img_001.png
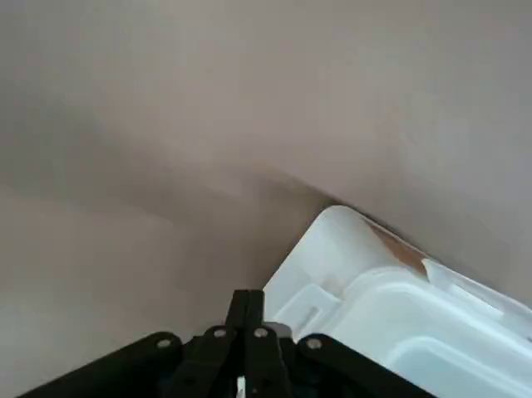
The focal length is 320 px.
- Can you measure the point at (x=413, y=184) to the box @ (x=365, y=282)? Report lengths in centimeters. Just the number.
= 13.2
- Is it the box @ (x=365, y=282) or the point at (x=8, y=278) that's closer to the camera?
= box @ (x=365, y=282)
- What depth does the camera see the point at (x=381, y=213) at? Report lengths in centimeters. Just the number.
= 26.1
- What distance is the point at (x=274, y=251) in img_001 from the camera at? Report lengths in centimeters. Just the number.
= 26.9
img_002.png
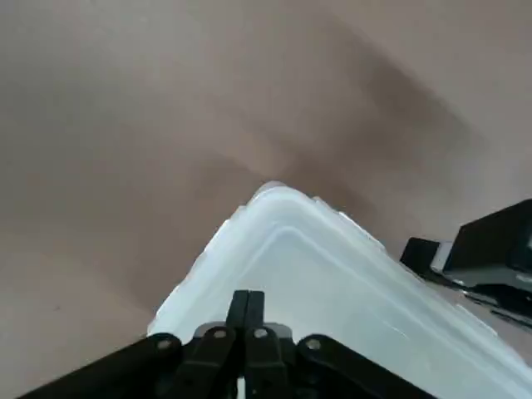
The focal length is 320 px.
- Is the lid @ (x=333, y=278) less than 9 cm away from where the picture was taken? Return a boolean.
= false
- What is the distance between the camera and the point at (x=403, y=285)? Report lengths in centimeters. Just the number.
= 17.5
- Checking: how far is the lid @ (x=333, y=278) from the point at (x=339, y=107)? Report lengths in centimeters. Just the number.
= 16.9
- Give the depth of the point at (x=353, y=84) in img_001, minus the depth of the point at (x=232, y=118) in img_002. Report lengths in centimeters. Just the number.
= -5.2
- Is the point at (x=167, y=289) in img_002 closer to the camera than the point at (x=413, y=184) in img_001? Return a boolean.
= false
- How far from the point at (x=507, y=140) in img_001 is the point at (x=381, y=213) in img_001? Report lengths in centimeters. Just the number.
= 10.8
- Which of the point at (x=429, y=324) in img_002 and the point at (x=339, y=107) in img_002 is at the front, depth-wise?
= point at (x=429, y=324) in img_002
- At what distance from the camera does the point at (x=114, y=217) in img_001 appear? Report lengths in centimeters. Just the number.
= 25.0
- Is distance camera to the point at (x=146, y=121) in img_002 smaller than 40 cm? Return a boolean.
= true
